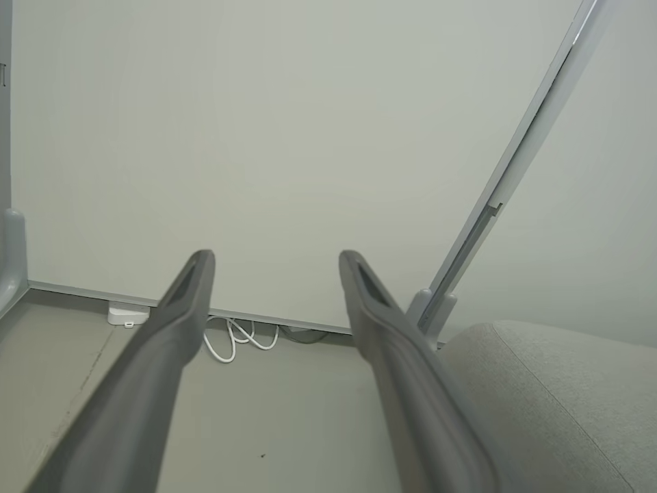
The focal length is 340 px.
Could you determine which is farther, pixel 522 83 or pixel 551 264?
pixel 551 264

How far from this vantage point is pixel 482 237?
34.57 inches

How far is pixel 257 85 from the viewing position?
0.59 metres

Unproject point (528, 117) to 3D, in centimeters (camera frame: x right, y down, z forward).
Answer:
(42.7, -27.7, 75.1)

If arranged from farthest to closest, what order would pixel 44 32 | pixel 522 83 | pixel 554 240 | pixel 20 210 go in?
pixel 554 240 > pixel 522 83 > pixel 20 210 > pixel 44 32

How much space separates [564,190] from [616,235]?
0.26 metres

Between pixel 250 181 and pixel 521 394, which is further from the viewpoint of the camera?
pixel 250 181

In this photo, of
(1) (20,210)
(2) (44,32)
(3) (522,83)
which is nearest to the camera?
(2) (44,32)

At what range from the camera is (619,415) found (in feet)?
1.57

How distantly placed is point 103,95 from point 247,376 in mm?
650

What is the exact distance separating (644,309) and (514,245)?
63.5 centimetres

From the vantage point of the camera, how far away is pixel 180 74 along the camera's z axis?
558 mm

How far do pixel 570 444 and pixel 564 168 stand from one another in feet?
2.05

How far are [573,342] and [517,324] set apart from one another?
0.09m

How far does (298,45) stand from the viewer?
580 millimetres

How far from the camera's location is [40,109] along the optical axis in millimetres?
525

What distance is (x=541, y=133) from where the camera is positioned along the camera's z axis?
2.541ft

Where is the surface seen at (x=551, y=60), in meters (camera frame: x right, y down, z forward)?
(0.449, -0.374, 0.698)

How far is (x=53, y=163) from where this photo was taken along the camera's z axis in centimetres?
57.3

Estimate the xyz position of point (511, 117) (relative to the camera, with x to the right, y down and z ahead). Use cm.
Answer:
(38.6, -27.4, 74.1)

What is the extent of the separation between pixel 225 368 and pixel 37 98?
0.66m

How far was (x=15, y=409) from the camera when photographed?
1.691 feet

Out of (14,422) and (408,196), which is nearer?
(14,422)
